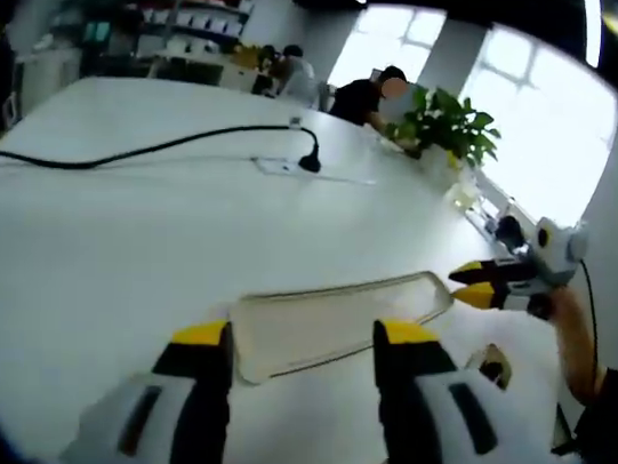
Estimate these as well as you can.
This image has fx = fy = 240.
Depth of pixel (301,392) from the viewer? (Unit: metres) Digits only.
0.116
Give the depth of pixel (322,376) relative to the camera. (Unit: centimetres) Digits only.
12.9
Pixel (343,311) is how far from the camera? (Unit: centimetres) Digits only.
17.8
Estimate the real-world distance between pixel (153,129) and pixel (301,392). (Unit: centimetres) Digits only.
37.1
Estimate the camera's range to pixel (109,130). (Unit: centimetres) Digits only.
22.7
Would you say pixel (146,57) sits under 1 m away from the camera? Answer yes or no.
No
